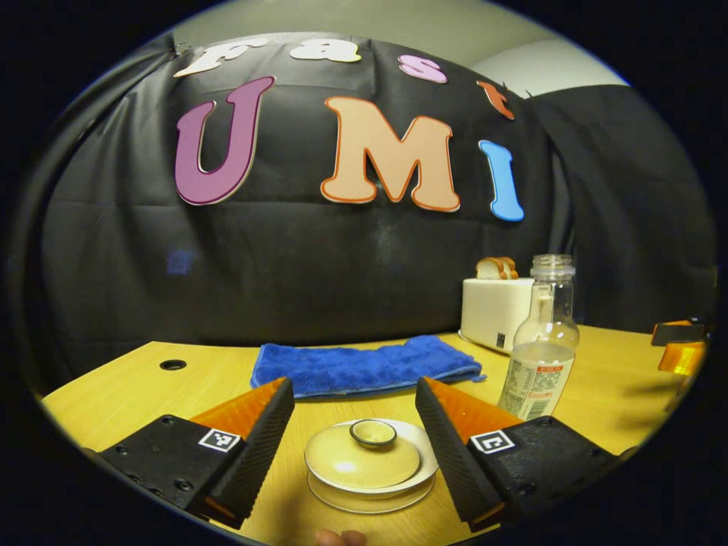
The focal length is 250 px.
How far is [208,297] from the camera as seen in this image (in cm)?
42.0

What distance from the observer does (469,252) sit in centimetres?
54.4

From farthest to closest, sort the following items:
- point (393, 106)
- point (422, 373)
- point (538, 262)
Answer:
point (393, 106)
point (422, 373)
point (538, 262)

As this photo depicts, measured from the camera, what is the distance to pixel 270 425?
87 mm

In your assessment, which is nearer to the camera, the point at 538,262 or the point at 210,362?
the point at 538,262

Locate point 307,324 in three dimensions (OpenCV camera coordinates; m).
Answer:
(-0.115, 0.118, 0.474)

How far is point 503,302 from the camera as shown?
395 millimetres

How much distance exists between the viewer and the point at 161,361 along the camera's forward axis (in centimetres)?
30.3

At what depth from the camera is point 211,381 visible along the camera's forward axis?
28.0 centimetres

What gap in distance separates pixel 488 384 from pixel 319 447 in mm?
277

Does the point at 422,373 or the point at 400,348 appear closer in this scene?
the point at 422,373

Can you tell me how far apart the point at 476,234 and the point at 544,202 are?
0.390 metres

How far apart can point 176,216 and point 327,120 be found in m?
0.397

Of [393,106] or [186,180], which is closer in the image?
[186,180]

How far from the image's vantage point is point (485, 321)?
444 mm

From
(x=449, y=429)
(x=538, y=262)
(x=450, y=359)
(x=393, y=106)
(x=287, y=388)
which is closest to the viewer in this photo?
(x=449, y=429)

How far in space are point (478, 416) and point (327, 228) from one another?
0.426 meters

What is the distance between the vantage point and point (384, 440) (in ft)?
0.347

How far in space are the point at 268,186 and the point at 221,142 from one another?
15.6 cm

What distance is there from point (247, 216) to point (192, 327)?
293 millimetres

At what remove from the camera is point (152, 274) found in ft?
1.233

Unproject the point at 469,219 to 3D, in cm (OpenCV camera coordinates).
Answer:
(25.6, -14.8, 54.0)

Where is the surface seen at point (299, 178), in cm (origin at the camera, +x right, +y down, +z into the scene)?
(-12.4, -20.8, 42.5)
